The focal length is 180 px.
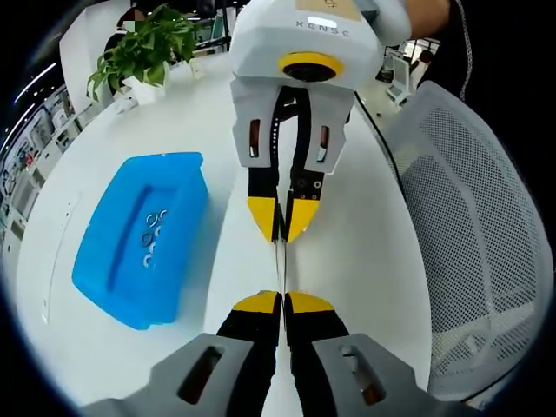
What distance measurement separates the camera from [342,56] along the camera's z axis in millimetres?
45

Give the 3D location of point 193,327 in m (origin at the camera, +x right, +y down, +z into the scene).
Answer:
(-0.076, 0.101, 0.121)

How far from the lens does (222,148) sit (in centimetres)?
25.2

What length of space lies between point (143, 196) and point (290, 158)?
208 millimetres

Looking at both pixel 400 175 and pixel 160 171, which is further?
pixel 400 175

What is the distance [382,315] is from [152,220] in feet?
0.862

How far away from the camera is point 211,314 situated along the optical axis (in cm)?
13.0

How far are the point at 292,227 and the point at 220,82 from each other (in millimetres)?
552

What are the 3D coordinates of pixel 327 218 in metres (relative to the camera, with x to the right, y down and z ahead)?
(0.048, 0.009, 0.189)

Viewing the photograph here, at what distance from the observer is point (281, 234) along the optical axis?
164mm

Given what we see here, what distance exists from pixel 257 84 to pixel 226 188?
135mm

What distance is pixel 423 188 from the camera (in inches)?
8.65

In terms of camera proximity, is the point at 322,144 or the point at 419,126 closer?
the point at 322,144

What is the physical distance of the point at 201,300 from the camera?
13.6 cm

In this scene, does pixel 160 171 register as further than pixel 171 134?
No

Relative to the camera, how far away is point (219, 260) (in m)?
0.159

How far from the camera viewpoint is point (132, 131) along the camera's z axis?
0.308 meters

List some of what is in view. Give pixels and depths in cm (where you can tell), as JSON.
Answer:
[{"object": "white mesh chair", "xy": [469, 261]}, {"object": "tweezers", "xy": [280, 261], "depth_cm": 16.1}]
